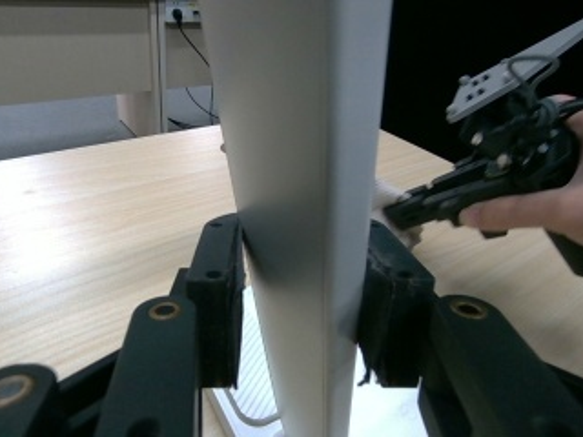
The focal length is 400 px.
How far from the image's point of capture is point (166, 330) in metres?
0.062

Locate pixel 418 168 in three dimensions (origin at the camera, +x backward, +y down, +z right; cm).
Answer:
(-54.4, -6.7, 16.8)

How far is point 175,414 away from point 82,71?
1.700 m

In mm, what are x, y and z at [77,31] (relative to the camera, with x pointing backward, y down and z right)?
(-1359, -673, -771)

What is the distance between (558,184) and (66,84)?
162.9 centimetres

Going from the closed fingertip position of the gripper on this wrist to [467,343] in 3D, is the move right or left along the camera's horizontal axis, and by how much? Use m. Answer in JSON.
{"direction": "right", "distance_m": 0.026}

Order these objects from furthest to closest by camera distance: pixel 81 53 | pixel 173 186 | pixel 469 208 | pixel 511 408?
pixel 81 53 → pixel 173 186 → pixel 469 208 → pixel 511 408

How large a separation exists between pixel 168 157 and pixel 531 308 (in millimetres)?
406

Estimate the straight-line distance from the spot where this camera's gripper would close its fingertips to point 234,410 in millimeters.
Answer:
139

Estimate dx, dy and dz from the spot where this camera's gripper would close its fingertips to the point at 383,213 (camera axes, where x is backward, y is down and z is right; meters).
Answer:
(-0.247, -0.012, 0.081)

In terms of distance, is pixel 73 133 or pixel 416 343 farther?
pixel 73 133

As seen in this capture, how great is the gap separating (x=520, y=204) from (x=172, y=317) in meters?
0.253

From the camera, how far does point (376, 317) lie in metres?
0.078

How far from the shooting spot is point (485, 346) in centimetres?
6.1

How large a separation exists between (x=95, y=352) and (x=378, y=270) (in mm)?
233

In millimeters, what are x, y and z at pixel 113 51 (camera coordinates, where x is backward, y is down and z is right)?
(-1471, -644, -686)

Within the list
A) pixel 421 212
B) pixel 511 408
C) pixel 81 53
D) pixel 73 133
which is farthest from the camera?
pixel 73 133

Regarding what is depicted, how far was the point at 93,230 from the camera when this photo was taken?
1.136 ft

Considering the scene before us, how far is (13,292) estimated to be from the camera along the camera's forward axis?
0.275 metres

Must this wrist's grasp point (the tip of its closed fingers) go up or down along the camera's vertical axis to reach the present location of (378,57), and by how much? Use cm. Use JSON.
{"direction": "up", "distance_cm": 2.7}

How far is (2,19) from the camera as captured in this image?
1.210m

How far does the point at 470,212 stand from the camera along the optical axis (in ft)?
0.933

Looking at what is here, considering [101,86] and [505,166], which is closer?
[505,166]

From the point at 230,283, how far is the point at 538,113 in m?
0.229

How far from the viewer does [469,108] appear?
25.1 cm

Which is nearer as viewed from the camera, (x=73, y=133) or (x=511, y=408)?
(x=511, y=408)

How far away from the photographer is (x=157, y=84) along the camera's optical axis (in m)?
1.641
